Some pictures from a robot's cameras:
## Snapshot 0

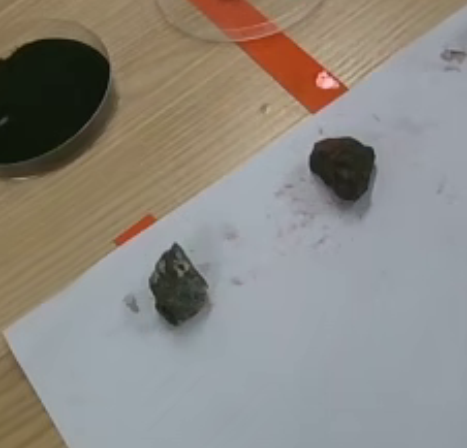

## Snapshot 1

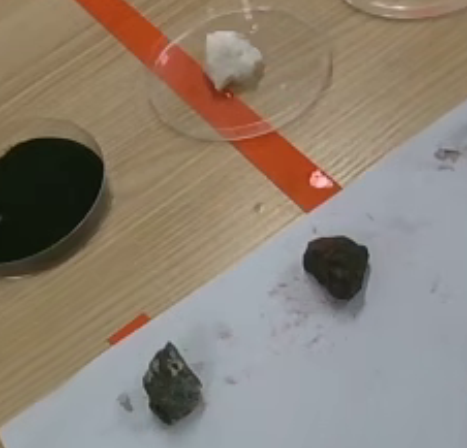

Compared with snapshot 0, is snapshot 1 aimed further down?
No.
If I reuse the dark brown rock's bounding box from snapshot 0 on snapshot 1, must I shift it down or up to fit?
Down.
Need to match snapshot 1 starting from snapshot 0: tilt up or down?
Up.
